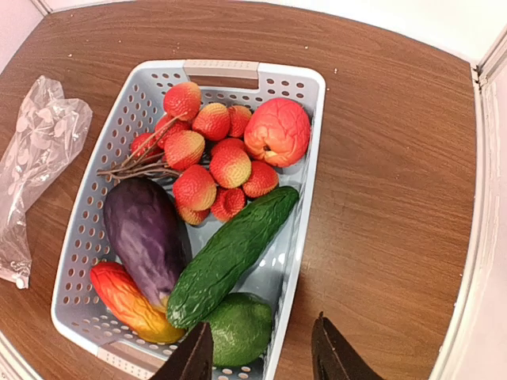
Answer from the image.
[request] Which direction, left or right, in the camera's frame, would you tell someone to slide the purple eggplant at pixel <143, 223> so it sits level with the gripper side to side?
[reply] right
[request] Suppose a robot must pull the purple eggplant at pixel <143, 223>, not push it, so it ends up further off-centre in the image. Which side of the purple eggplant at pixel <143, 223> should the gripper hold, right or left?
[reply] left
